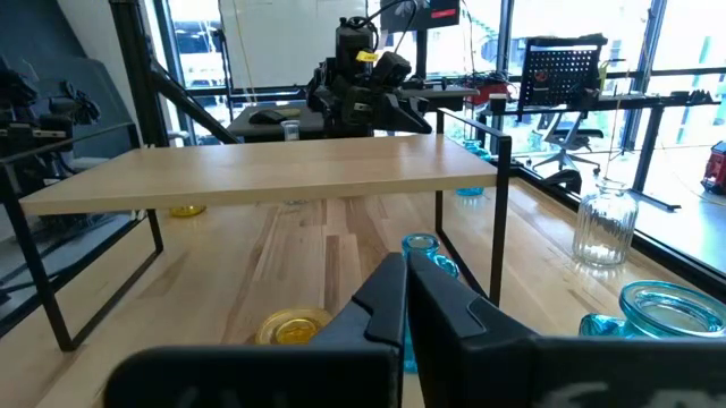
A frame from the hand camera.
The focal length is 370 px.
With respect to the gripper tips, the lateral displacement of the blue vase at (669, 311) is 14.0 centimetres right.
Moving straight along its axis, the tool tip reaches the level of the blue vase at (669, 311) after 5.8 centimetres.
To line the gripper up with the blue vase at (669, 311) in its own frame, it must move 6.0 centimetres down.
